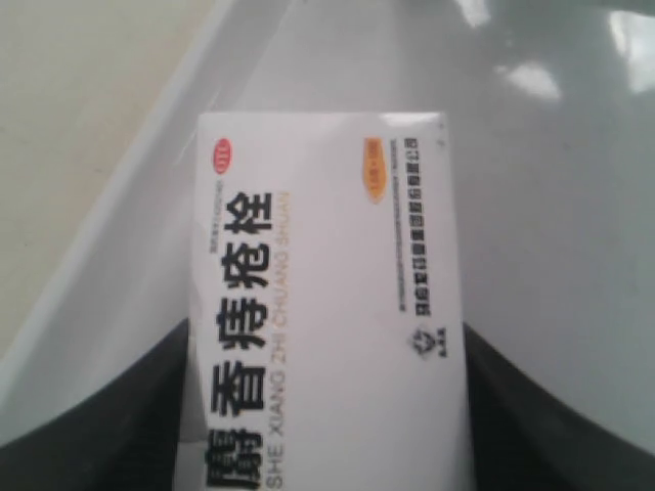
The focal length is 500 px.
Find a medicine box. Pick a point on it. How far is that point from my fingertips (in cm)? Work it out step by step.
Where the fingertips would meet: at (332, 357), depth ≈ 12.0 cm
Medicine box: at (328, 308), depth ≈ 9.7 cm
Ahead = object depth - fingertip depth = 9.7 - 12.0 = -2.3 cm
Right of the fingertips ≈ -0.1 cm
Down from the fingertips ≈ -1.5 cm
Distance = √(ahead² + right² + down²) = √((-2.3)² + (-0.1)² + (-1.5)²) = 2.7 cm
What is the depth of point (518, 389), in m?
0.087
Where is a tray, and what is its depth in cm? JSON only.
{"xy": [553, 205], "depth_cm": 14.2}
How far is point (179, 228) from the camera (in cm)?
14.7
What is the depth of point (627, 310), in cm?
13.1
